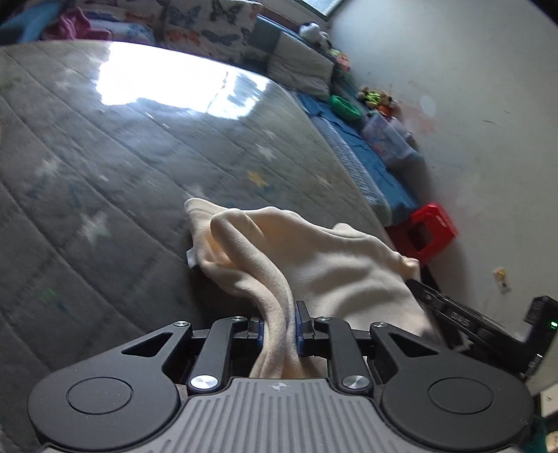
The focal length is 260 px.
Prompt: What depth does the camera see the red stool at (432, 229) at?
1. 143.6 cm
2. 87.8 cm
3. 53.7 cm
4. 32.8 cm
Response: 1. 143.6 cm

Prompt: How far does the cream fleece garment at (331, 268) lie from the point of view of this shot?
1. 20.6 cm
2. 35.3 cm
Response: 1. 20.6 cm

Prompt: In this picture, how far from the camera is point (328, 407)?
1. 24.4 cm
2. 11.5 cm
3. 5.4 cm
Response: 3. 5.4 cm

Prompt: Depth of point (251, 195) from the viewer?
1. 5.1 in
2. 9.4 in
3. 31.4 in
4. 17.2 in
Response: 2. 9.4 in

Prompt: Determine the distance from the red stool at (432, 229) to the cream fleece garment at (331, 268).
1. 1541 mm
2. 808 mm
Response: 1. 1541 mm

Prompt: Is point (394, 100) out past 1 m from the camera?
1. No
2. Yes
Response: 2. Yes

